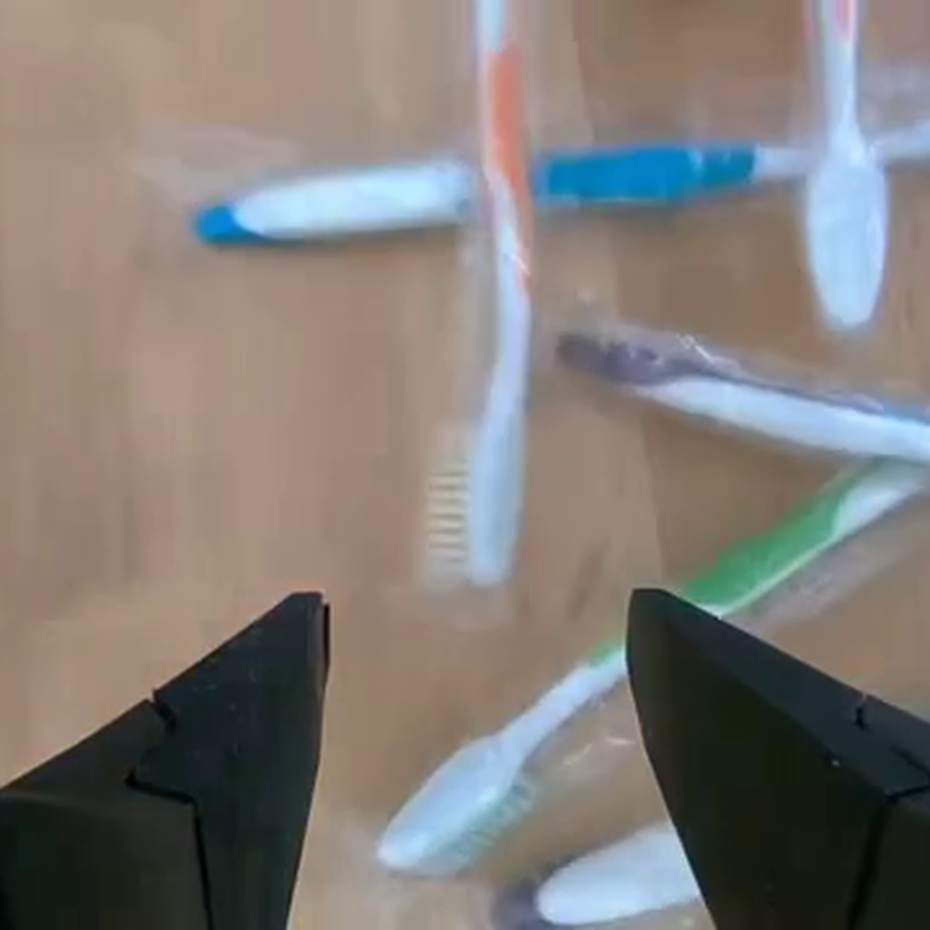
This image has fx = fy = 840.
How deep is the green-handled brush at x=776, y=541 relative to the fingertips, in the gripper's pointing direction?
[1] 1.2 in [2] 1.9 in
2
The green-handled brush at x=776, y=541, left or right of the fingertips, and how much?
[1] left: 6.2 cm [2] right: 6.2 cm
2
